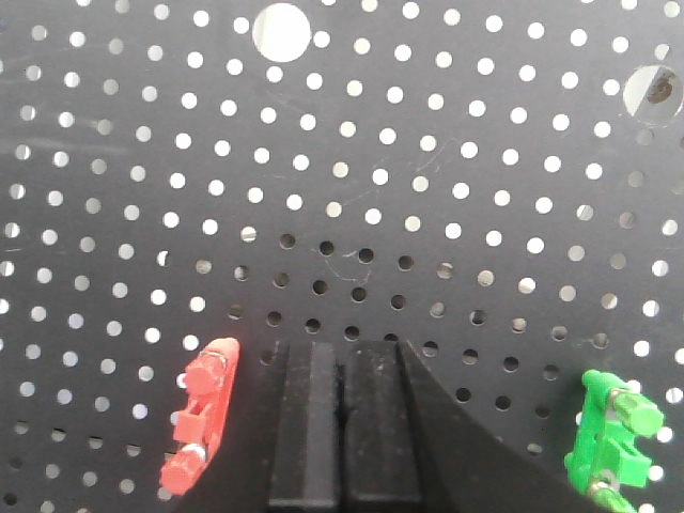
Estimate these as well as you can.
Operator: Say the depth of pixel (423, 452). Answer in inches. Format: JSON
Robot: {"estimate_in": 3.0}
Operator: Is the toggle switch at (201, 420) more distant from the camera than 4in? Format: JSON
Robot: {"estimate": true}
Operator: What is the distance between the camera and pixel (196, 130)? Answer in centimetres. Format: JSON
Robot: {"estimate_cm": 21.2}
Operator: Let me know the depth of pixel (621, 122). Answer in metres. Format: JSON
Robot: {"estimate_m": 0.203}
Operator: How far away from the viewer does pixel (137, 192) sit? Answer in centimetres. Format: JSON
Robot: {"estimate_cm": 21.4}
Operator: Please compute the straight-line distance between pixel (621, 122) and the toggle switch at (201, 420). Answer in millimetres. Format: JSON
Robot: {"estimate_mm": 189}
